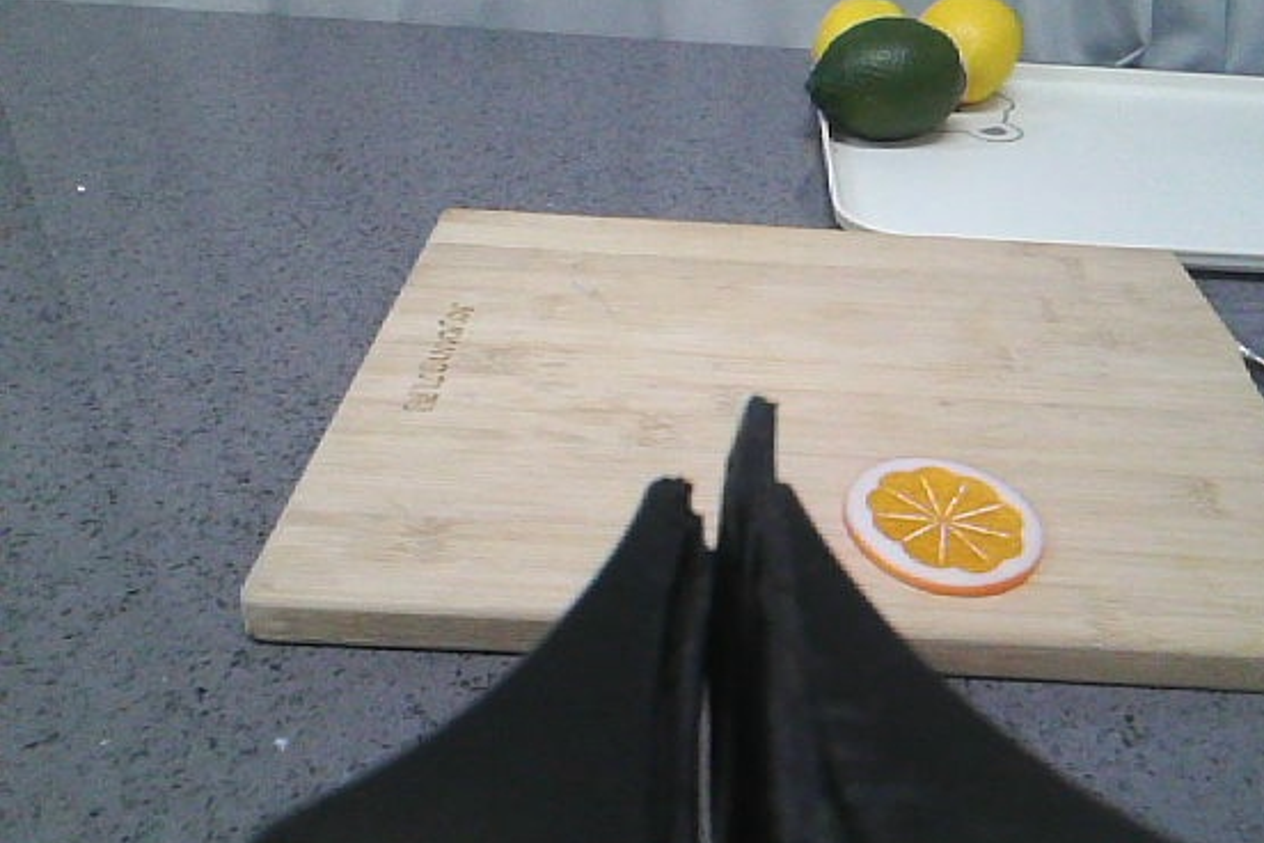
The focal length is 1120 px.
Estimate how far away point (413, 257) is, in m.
0.496
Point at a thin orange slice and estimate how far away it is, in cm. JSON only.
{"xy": [937, 523], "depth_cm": 33.3}
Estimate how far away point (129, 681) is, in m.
0.292
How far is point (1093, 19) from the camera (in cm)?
79.2
